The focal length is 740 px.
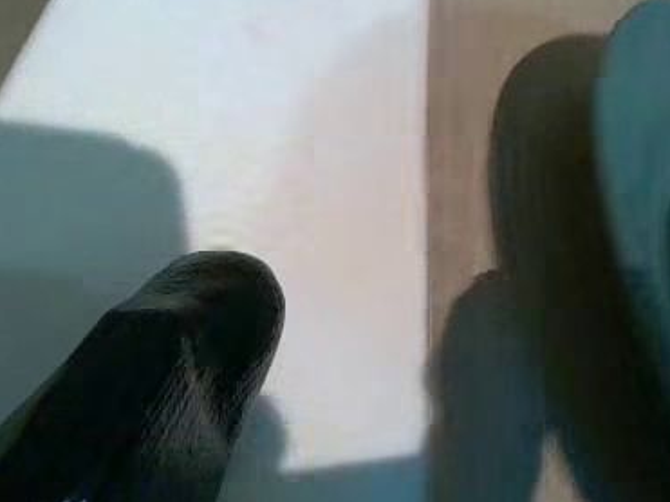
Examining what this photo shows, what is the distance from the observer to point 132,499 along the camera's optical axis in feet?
0.22

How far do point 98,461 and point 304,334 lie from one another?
0.06 metres

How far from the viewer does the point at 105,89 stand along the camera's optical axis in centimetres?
13.2

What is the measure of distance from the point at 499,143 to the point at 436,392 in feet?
0.24

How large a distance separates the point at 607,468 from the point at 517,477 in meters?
0.02

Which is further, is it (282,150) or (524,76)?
(524,76)

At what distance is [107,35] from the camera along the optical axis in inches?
5.47

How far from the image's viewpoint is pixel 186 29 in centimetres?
14.8

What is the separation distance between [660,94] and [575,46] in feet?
0.15

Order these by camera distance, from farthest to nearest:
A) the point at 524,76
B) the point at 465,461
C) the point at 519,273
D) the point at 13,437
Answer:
the point at 524,76, the point at 519,273, the point at 465,461, the point at 13,437

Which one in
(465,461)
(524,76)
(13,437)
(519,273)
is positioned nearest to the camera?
(13,437)

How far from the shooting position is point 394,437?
0.12 meters

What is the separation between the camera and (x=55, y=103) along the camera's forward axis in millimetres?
126

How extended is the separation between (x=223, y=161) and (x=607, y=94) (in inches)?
3.14

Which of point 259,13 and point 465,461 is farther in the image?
point 259,13

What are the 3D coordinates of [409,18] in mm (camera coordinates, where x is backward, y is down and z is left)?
(-186, -60, -19)

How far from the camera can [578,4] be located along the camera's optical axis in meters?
0.24

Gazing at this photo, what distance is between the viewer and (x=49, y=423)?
0.222 ft

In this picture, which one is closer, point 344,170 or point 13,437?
point 13,437

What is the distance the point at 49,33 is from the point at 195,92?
0.03 meters

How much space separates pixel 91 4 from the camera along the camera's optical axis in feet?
0.46

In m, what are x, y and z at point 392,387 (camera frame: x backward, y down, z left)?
(-0.124, 0.023, -0.010)

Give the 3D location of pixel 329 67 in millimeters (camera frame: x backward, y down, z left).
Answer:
(-162, -40, 1)
